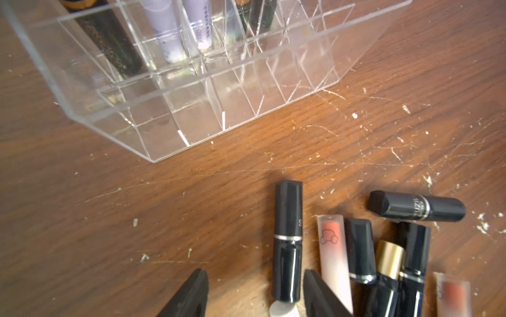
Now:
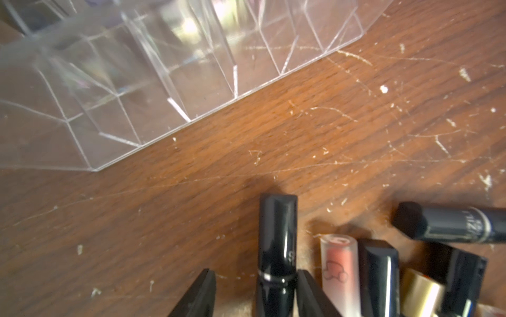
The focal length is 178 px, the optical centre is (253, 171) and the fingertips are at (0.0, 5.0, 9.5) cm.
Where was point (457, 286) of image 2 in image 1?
[414, 248]
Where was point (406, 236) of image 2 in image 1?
[376, 215]
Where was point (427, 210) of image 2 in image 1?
[387, 194]
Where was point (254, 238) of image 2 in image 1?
[268, 216]
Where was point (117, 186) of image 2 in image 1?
[168, 174]
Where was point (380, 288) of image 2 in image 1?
[361, 248]
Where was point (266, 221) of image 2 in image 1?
[281, 199]
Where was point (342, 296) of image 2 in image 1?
[334, 254]
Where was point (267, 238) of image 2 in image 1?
[282, 210]
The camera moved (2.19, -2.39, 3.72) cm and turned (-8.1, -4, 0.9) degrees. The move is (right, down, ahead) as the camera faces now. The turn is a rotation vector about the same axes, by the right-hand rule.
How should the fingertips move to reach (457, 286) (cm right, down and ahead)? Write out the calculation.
In image 1: (414, 248)
Lens distortion: small
Without the rotation = (414, 248) rotated by (8.1, 4, -0.9) degrees = (430, 221)
Shift in y = 221 - 286 = -65 px
Pixels from centre = 221 - 171 = 50 px
Depth = (focal length × move down - pixels from centre × move ahead) / shift = (178 × (-2.39) - 50 × 3.72) / (-65) = (-425.42 - 186) / (-65) = -611.42 / (-65) = 9.4 cm
Right of the camera ≈ 10.9 cm
Down from the camera ≈ 5.6 cm
Offset = (right, down, depth) - fingertips = (10.9, 5.6, 9.4) - (0.0, 5.0, 9.5) = (10.9, 0.6, -0.1) cm
Between the fingers? no
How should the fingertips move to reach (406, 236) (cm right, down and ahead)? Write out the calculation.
In image 1: (376, 215)
Lens distortion: small
Without the rotation = (376, 215) rotated by (8.1, 4, -0.9) degrees = (392, 189)
Shift in y = 189 - 236 = -47 px
Pixels from centre = 189 - 171 = 18 px
Depth = (focal length × move down - pixels from centre × move ahead) / shift = (178 × (-2.39) - 18 × 3.72) / (-47) = (-425.42 - 66.96) / (-47) = -492.38 / (-47) = 10.5 cm
Right of the camera ≈ 9.1 cm
Down from the camera ≈ 3.5 cm
Offset = (right, down, depth) - fingertips = (9.1, 3.5, 10.5) - (0.0, 5.0, 9.5) = (9.1, -1.5, 1.0) cm
Between the fingers? no
